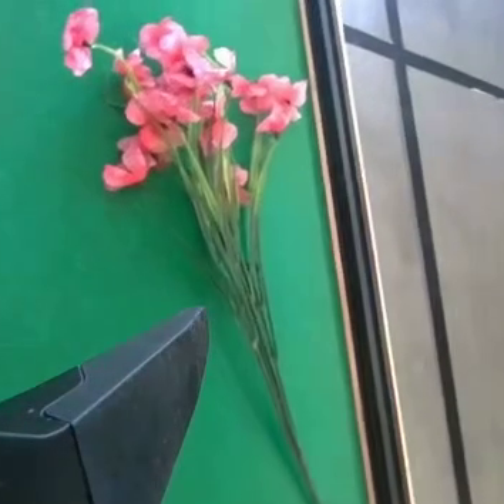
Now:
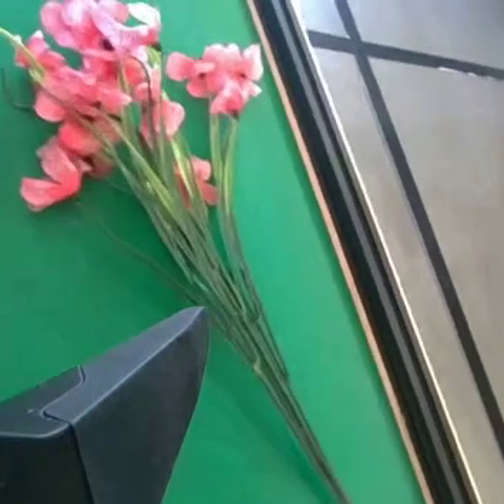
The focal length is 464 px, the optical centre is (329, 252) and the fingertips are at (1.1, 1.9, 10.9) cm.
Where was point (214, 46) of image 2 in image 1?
[269, 75]
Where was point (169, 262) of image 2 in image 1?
[204, 250]
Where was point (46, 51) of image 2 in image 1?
[139, 65]
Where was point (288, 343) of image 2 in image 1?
[281, 331]
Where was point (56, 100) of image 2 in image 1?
[142, 109]
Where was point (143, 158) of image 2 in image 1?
[198, 164]
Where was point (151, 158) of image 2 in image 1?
[204, 165]
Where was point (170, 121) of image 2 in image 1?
[224, 139]
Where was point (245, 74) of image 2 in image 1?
[290, 101]
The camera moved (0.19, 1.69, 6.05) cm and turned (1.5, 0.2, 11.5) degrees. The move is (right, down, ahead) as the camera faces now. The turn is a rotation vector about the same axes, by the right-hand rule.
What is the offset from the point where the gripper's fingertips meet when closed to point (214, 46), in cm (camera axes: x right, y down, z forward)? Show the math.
Same point in image 1: (269, 75)
Lens distortion: small
Without the rotation = (269, 75) rotated by (-1.5, -0.2, -11.5) degrees = (235, 104)
Disparity in y = 104 − 46 = 58 px
Pixels from centre = 104 − 252 = -148 px
Depth = (focal length × move down − pixels from centre × move ahead) ÷ disparity = (464 × 1.69 − (-148) × 6.05) ÷ 58 = (784.16 − (-895.4)) ÷ 58 = 1679.56 ÷ 58 = 29.0 cm
Right of the camera = (x − centre x) × depth ÷ focal length = (214 − 329) × 29.0 ÷ 464 = -7.2 cm
Down from the camera = (y − centre y) × depth ÷ focal length = (46 − 252) × 29.0 ÷ 464 = -12.9 cm
Offset = (right, down, depth) − fingertips = (-7.2, -12.9, 29.0) − (1.1, 1.9, 10.9) = (-8.3, -14.8, 18.1) cm
Between the fingers? no
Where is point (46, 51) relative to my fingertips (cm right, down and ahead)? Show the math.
Same point in image 1: (139, 65)
Lens distortion: small
Without the rotation = (139, 65) rotated by (-1.5, -0.2, -11.5) degrees = (107, 120)
Disparity in y = 120 − 51 = 69 px
Pixels from centre = 120 − 252 = -132 px
Depth = (focal length × move down − pixels from centre × move ahead) ÷ disparity = (464 × 1.69 − (-132) × 6.05) ÷ 69 = (784.16 − (-798.6)) ÷ 69 = 1582.76 ÷ 69 = 22.9 cm
Right of the camera ≈ -14.2 cm
Down from the camera ≈ -10.0 cm
Offset = (right, down, depth) − fingertips = (-14.2, -10.0, 22.9) − (1.1, 1.9, 10.9) = (-15.3, -11.9, 12.0) cm
Between the fingers? no
